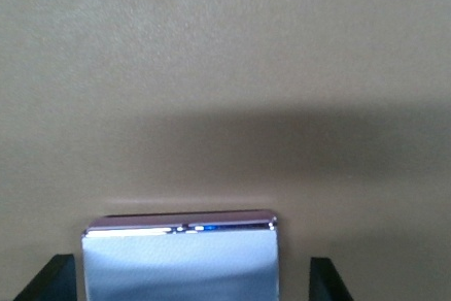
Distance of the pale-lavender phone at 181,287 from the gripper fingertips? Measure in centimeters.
It's 1.2 centimeters.
